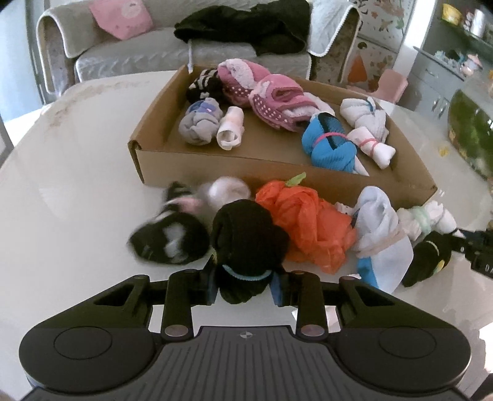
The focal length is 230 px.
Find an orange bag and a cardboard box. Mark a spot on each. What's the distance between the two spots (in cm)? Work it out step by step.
Orange bag: pixel (308, 222), depth ≈ 14.1 cm
Cardboard box: pixel (234, 168), depth ≈ 18.9 cm
Difference in the image plane ≈ 6.5 cm
Depth difference = 18.9 − 14.1 = 4.8 cm
Total distance = √(difference in the image plane² + depth difference²) = √(6.5² + 4.8²) = 8.1 cm
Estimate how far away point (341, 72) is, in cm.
103.0
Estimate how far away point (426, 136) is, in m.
0.42
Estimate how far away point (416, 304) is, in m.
0.17
